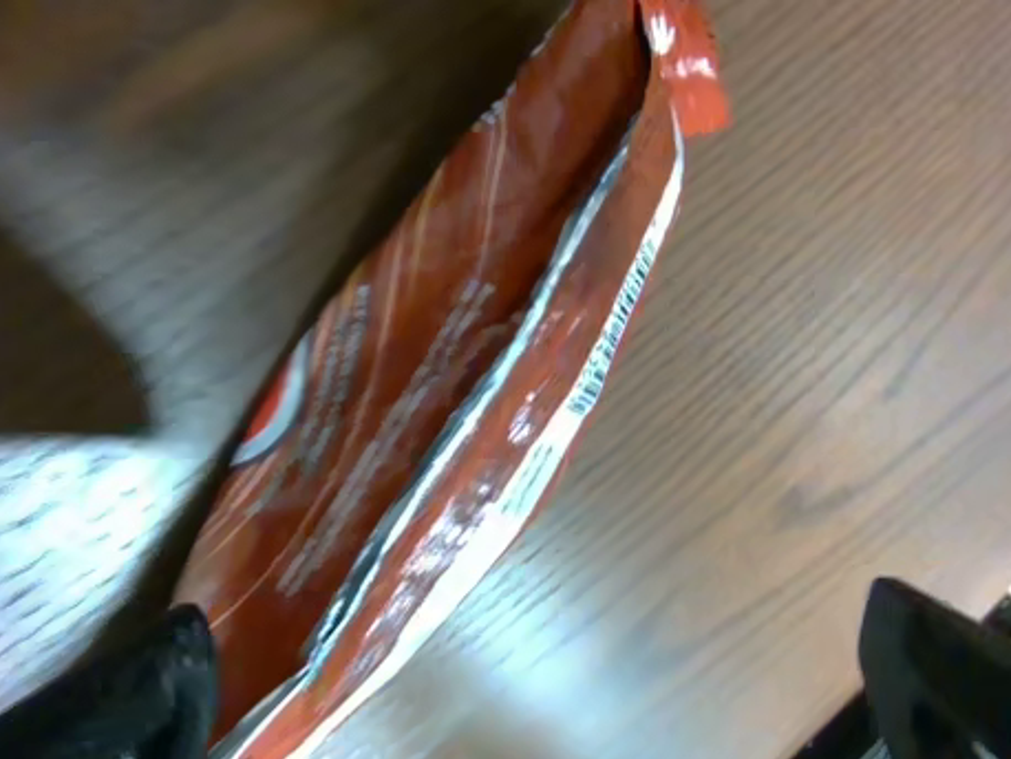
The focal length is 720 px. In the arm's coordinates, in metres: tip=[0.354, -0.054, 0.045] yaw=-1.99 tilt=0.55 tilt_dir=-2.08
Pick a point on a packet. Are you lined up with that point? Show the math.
Packet: at (420, 418)
Going straight down, the gripper lands at: (444, 562)
Gap right in the picture ~ 0.002 m
Gap up in the picture ~ 0.021 m
Picture right, in the arm's axes = (cos(yaw), sin(yaw)) = (cos(-1.99), sin(-1.99)) = (-0.407, -0.913)
Picture up, in the arm's axes = (-sin(yaw), cos(yaw)) = (0.913, -0.407)
Move = gap right * picture right + gap up * picture up = 0.002 * (-0.407, -0.913) + 0.021 * (0.913, -0.407) = (0.018, -0.010) m
New position = tip + move = (0.354, -0.054) + (0.018, -0.010) = (0.372, -0.064) m
Length of the move = sqrt(0.018**2 + (-0.010)**2) = 0.021 m
Lined up (within 0.02 m)? 0.021 >= 0.02, so no
